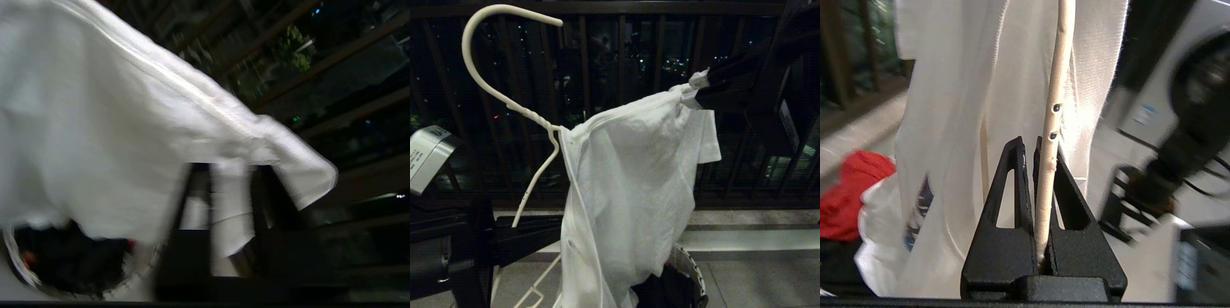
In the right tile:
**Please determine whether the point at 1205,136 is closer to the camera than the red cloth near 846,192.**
yes

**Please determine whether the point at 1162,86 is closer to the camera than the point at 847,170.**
no

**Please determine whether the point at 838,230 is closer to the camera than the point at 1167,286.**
no

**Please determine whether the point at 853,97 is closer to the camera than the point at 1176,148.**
no

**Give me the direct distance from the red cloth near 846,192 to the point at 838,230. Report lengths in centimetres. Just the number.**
8.1

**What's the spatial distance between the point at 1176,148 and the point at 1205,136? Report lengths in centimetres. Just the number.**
4.8

